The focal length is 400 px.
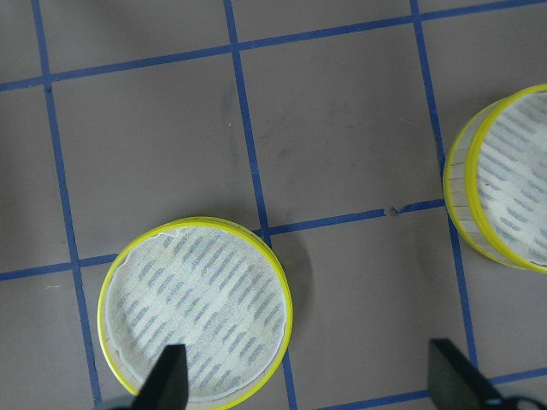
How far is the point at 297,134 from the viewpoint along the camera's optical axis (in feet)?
1.665

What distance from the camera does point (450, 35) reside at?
0.511 meters

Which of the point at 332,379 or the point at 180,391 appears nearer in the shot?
the point at 180,391

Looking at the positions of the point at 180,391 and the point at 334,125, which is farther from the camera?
the point at 334,125

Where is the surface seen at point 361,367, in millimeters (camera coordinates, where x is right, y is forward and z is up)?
(106, 507, -213)

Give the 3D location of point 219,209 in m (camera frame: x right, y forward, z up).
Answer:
(-0.076, 0.505, -0.009)

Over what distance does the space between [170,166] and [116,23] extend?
19.6 cm

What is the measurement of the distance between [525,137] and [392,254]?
216mm

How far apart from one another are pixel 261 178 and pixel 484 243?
0.280m

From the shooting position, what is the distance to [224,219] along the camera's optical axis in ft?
1.627

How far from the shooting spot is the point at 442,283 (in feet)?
1.672

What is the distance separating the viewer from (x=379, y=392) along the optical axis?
507 mm

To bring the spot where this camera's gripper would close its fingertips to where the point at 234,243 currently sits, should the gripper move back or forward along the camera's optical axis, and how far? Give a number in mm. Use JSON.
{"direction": "forward", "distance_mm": 316}

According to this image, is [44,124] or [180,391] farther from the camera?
[44,124]

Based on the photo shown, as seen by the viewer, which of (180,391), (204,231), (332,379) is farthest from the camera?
(332,379)

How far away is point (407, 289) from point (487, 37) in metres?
0.345

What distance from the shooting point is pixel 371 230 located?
1.668ft

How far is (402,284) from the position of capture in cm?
50.9

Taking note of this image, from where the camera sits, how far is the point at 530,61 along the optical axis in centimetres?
51.2

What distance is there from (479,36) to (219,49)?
33.7cm

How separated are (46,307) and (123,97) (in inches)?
11.26

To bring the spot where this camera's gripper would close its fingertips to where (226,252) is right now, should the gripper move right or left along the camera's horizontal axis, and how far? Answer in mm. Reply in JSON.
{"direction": "left", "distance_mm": 74}

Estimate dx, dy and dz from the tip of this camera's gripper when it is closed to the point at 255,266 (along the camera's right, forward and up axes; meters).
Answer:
(-0.038, 0.316, -0.018)

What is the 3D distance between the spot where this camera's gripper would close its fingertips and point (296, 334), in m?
0.363

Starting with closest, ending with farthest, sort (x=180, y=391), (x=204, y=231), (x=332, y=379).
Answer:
1. (x=180, y=391)
2. (x=204, y=231)
3. (x=332, y=379)

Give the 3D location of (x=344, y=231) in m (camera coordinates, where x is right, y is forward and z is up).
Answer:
(0.085, 0.508, -0.038)

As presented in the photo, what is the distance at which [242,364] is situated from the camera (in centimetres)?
47.5
